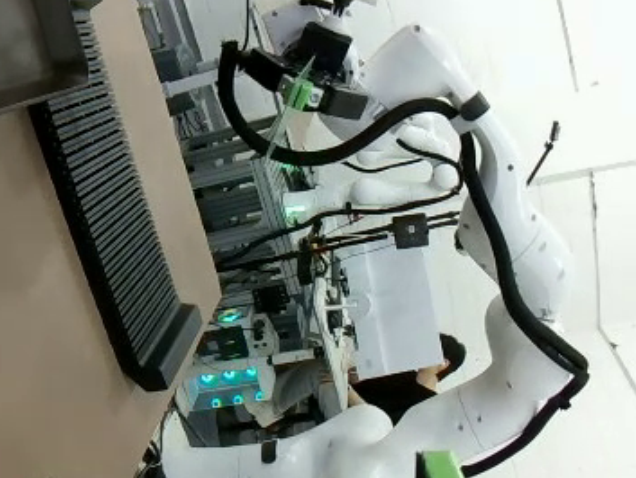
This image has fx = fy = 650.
Question: Seen from the camera, which is farther off, pixel (236,401) or pixel (541,49)?
Answer: pixel (541,49)

Question: How far back is pixel (310,381) relative to pixel (150,406), as seen by the camera (metres)? Round it.
Answer: 2.4

Question: Find the difference in distance from the camera, pixel (463,327) versus pixel (382,294). (Unit: metres) Round it.
Answer: 2.0

Question: What's the distance to pixel (258,401) from the camera position (metres)? Round it.
Answer: 3.2

